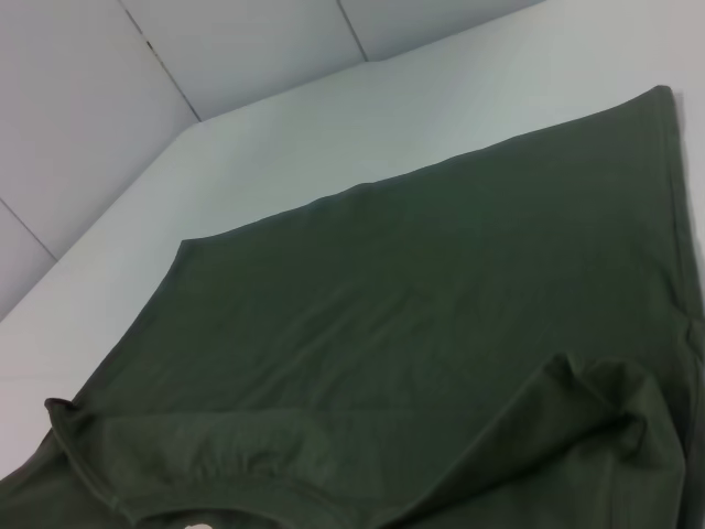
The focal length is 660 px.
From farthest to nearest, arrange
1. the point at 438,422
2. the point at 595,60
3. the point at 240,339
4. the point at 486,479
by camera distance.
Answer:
the point at 595,60
the point at 240,339
the point at 438,422
the point at 486,479

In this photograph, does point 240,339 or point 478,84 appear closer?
point 240,339

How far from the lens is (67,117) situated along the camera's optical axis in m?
1.00

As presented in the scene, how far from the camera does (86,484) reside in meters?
0.49

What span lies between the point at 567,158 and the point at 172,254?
454 mm

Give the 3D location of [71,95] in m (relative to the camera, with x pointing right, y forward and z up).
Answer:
(-0.428, 1.001, 0.254)

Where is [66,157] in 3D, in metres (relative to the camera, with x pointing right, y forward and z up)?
(-0.432, 0.994, 0.161)

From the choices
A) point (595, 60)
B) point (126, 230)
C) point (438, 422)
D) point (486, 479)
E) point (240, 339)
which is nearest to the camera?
point (486, 479)

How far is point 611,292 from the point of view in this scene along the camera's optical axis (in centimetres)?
38.9

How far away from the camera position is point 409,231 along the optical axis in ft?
1.81

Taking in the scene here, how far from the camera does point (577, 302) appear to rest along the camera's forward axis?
39.5 cm

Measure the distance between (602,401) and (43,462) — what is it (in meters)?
0.45

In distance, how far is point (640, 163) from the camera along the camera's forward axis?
0.47m

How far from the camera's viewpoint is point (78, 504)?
0.48 meters

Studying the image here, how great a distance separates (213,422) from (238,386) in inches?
1.28

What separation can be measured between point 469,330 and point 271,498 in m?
0.16

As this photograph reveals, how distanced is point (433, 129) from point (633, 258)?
0.33 m

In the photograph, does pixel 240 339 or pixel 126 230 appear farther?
pixel 126 230

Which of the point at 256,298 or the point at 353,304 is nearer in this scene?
the point at 353,304

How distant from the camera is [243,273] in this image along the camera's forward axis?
63.7 cm

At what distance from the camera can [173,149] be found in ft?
3.68

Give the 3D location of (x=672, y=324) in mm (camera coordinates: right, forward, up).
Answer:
(161, 348, -30)

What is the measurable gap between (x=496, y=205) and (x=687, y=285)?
0.588 ft
